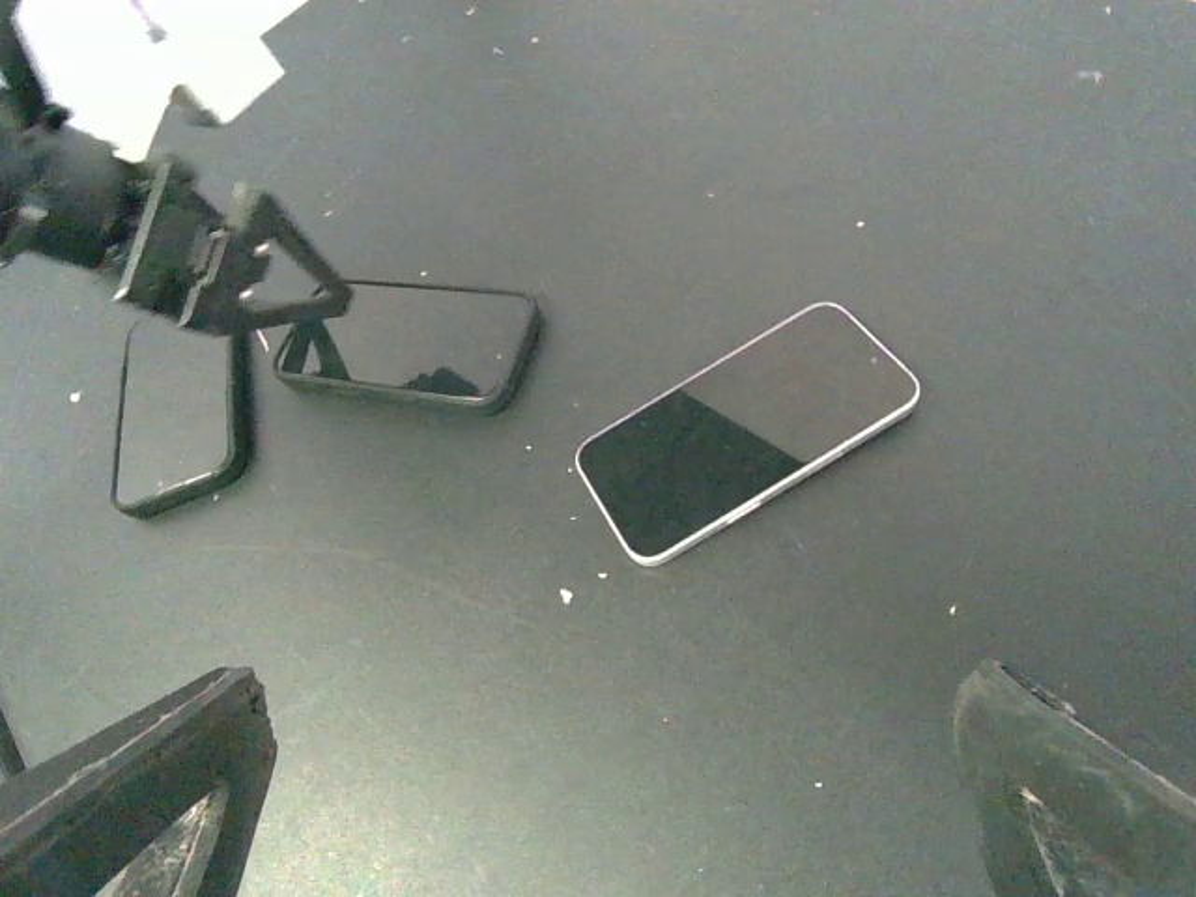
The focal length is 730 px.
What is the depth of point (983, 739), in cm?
8.8
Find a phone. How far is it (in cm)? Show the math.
Location: (804, 393)
Opposite edges: (605, 514), (883, 345)
Size in the image = sqrt((883 - 605)^2 + (514 - 345)^2) = 325 px
Real size ≈ 14.7 cm
Distance from the camera = focal length * real size / size in the image = 730 * 14.7 / 325 = 33.0 cm
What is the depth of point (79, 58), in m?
0.59
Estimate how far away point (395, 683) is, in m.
0.32
